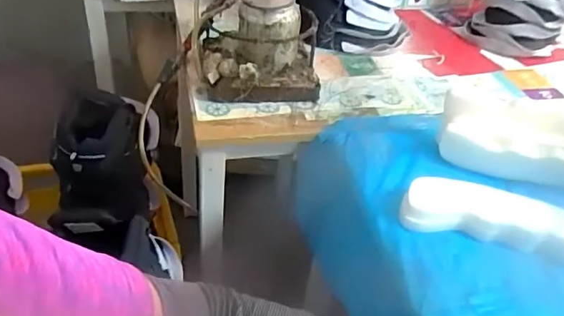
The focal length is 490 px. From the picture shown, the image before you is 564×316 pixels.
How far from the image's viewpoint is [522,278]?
605mm

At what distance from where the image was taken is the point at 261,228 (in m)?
1.580

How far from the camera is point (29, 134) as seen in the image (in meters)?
2.027

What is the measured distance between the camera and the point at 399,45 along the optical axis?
3.452 ft

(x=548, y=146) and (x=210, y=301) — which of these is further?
(x=548, y=146)

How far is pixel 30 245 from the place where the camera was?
0.968ft

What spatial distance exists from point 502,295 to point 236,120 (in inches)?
18.25

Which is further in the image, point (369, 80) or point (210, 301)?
point (369, 80)

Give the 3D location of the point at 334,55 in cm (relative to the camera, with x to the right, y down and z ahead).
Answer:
(11.0, -21.4, 101.1)

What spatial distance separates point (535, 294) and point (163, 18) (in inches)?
66.86

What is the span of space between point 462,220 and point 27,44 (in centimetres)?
185.5

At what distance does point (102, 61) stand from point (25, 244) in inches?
42.69

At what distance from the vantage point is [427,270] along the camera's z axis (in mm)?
612

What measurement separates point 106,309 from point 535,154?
63.9 centimetres

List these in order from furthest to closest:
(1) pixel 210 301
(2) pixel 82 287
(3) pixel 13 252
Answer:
(1) pixel 210 301
(2) pixel 82 287
(3) pixel 13 252

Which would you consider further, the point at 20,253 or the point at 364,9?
the point at 364,9

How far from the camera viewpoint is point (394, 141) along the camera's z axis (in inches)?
31.90

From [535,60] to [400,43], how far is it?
34.3 cm

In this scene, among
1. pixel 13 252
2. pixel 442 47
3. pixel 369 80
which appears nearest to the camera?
pixel 13 252

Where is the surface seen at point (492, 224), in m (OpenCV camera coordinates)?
(0.289, 0.091, 0.666)

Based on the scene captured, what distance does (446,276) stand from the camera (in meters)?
0.601

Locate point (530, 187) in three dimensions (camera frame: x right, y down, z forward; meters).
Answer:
(0.382, 0.046, 0.741)

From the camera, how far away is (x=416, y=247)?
647 millimetres
